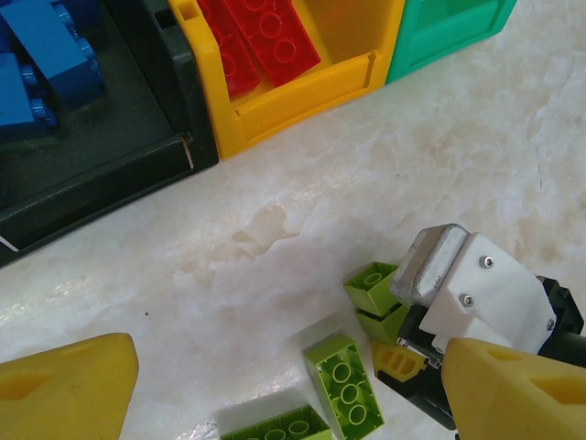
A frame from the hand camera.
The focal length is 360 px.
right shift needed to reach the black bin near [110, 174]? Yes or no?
No
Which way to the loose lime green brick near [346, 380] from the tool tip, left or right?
Right
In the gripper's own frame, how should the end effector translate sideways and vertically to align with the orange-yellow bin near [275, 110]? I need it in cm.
Left by 0.8 cm, up by 4.1 cm
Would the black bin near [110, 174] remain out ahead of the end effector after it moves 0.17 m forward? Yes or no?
No
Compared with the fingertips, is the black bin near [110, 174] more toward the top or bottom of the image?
Top
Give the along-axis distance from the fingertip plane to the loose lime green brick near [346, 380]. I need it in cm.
About 9.9 cm
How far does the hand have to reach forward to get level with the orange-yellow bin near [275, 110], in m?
About 0.134 m
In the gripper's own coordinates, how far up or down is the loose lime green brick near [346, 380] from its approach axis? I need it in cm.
Down by 12.6 cm
